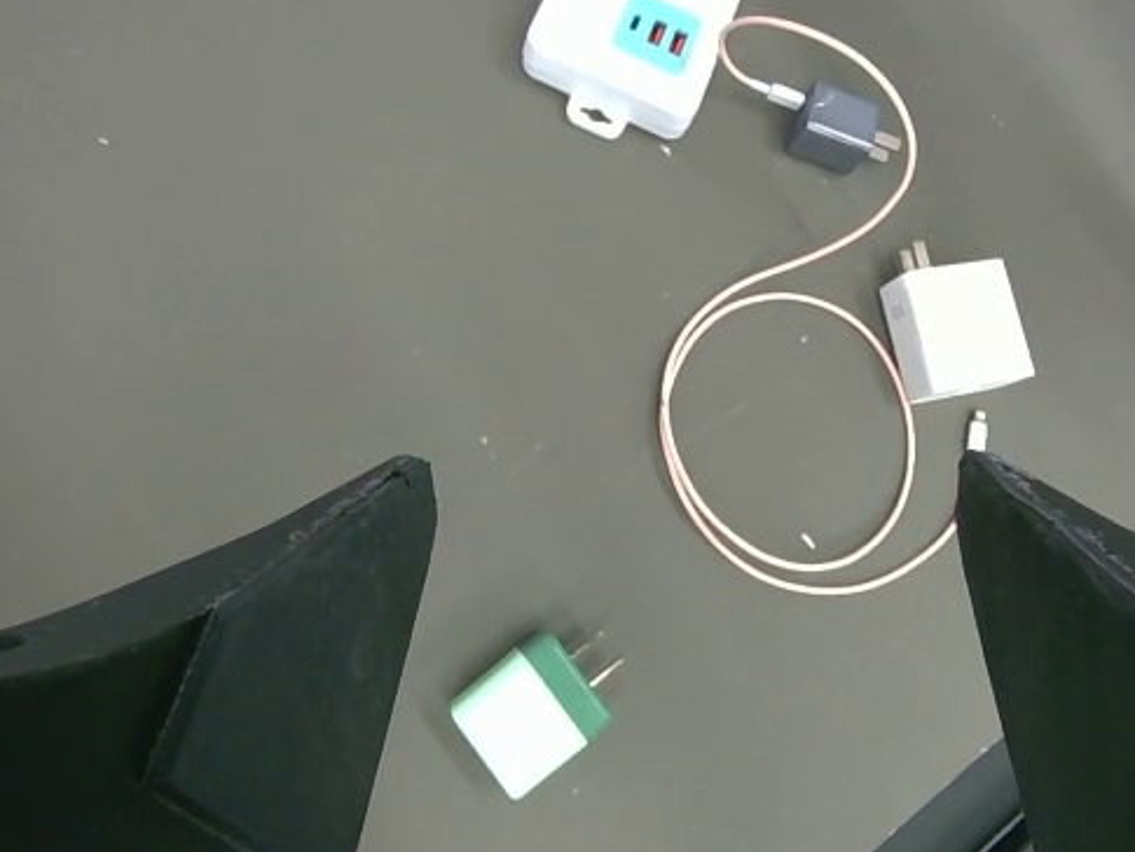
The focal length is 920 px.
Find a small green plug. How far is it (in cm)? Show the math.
Pixel: (530, 712)
Opposite edges: (505, 659), (582, 750)
Size in pixels = sqrt((582 - 505)**2 + (750 - 659)**2) = 119 px
Actual size ~ 4.2 cm
Distance = focal length * actual size / size in pixels = 920 * 4.2 / 119 = 32.5 cm
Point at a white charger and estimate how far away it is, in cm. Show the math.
Pixel: (958, 328)
Opposite edges: (937, 265), (973, 393)
Size in pixels = sqrt((973 - 937)**2 + (393 - 265)**2) = 133 px
Actual size ~ 6.0 cm
Distance = focal length * actual size / size in pixels = 920 * 6.0 / 133 = 41.5 cm
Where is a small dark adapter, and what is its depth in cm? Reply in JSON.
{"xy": [834, 125], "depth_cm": 41.4}
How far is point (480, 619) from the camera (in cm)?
35.2
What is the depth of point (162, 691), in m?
0.076
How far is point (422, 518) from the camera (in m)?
0.144
